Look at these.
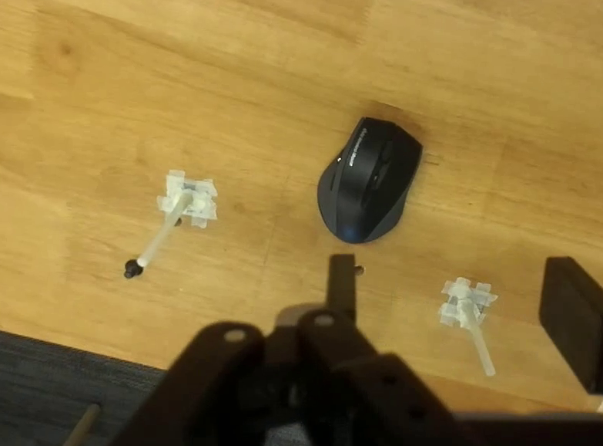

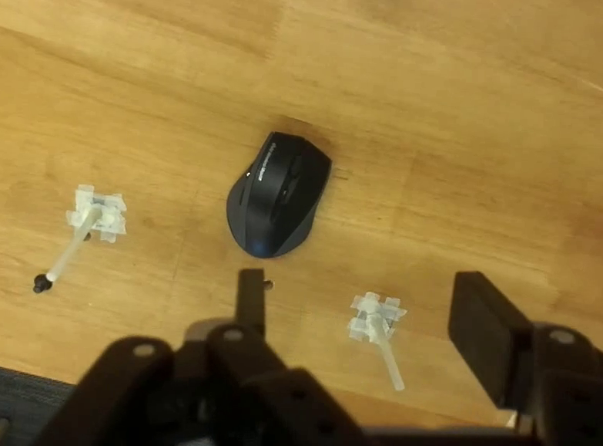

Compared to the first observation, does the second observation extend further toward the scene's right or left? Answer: Right.
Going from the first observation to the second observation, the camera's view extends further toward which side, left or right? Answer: Right.
